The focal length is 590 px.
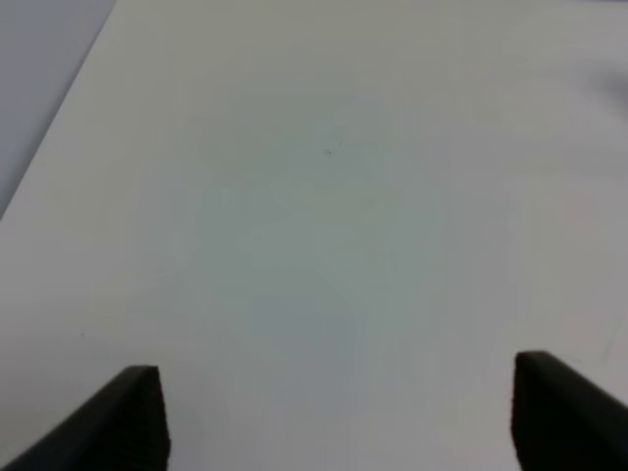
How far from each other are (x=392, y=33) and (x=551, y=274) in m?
0.28

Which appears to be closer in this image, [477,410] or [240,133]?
[477,410]

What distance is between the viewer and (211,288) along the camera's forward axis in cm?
36.0

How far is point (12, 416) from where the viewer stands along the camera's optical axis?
0.31 meters

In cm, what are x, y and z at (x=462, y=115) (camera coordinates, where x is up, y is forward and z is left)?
(9.7, 46.5, -11.1)

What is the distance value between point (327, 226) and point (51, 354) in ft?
0.59

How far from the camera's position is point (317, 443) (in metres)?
0.30

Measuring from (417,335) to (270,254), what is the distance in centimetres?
10.5

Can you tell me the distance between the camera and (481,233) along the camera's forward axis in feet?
1.27

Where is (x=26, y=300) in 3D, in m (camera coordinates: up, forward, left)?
(-0.036, 0.355, 0.173)

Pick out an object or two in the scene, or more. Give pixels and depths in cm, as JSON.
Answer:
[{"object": "white table", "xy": [325, 196], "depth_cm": 40.8}]

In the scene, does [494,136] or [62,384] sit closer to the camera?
[62,384]

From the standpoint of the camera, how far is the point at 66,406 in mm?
313

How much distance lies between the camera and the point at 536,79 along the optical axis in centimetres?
49.5

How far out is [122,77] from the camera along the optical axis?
494 mm

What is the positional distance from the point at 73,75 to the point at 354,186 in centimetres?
26.3

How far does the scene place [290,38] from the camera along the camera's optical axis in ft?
1.74
